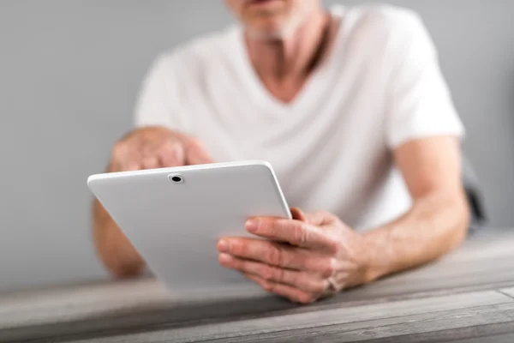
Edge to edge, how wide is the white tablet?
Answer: 7.2 inches
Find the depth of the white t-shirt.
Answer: 53.3 inches
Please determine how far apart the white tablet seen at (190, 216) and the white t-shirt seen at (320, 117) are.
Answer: 20.5 inches
